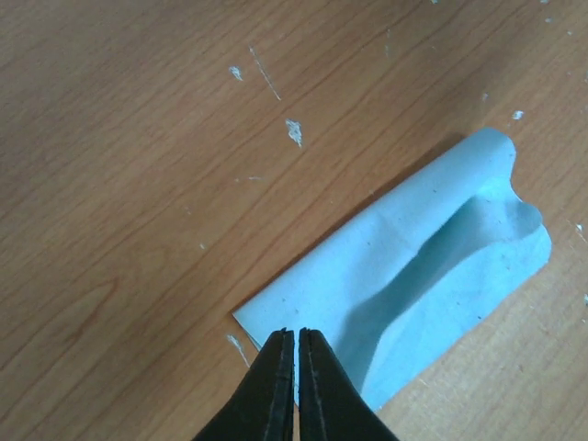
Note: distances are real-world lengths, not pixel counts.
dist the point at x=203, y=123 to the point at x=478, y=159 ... 12.0 centimeters
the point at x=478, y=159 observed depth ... 15.3 centimeters
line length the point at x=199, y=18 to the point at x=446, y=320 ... 17.5 centimeters
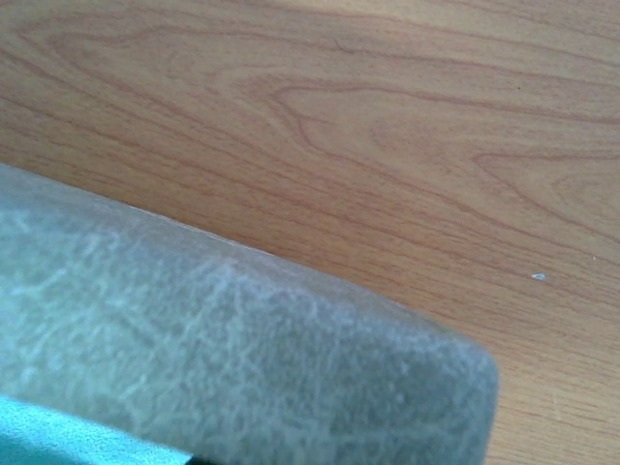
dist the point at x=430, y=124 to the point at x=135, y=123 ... 9.1 centimeters
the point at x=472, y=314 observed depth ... 12.1 centimeters
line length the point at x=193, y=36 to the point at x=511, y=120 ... 10.4 centimeters
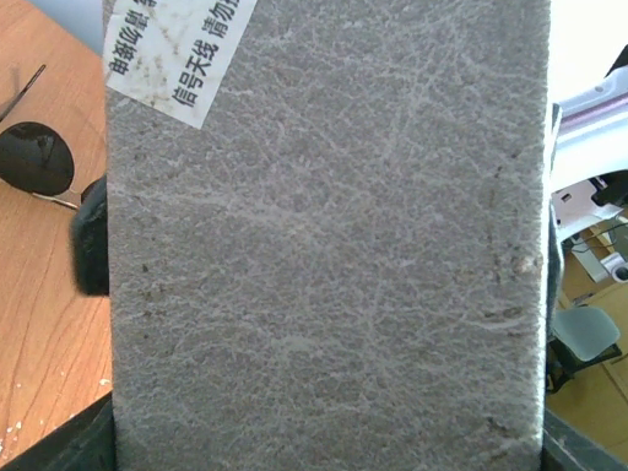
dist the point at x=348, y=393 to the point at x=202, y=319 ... 2.3 centimeters
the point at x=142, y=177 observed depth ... 6.9 centimeters
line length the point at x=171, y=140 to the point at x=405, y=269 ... 3.7 centimeters
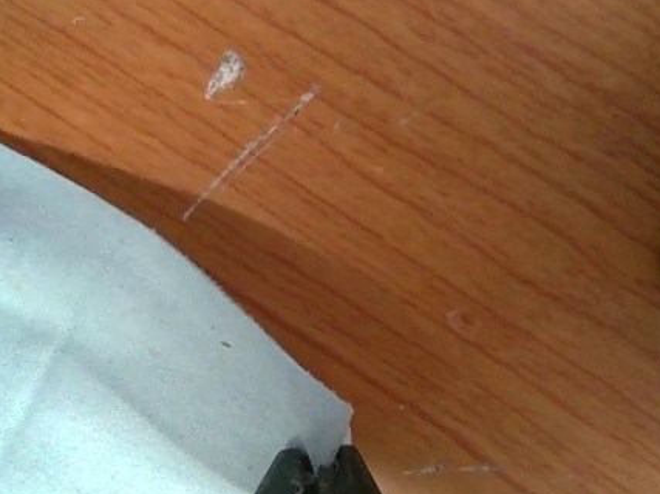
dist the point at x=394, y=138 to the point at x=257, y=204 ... 2.4 centimeters
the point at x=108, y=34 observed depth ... 9.6 centimeters
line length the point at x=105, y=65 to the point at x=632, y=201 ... 8.5 centimeters
